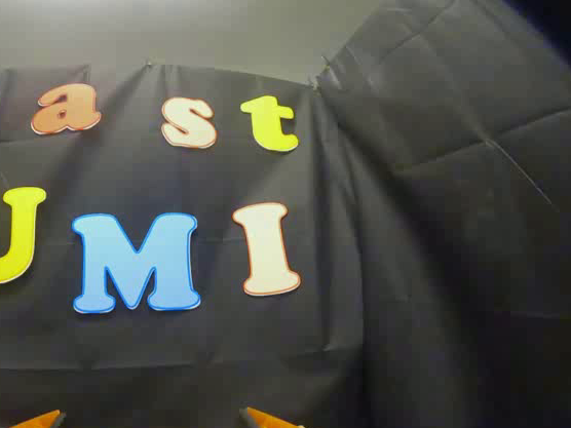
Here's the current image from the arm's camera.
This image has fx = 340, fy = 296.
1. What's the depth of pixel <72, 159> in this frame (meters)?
0.77 meters.
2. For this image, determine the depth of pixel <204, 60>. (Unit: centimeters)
113 centimeters.
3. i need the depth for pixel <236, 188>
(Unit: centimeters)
95 centimeters.
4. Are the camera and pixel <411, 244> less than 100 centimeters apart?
Yes.
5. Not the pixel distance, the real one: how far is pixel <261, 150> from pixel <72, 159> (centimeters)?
56 centimeters.
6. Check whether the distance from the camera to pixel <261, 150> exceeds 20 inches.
Yes.
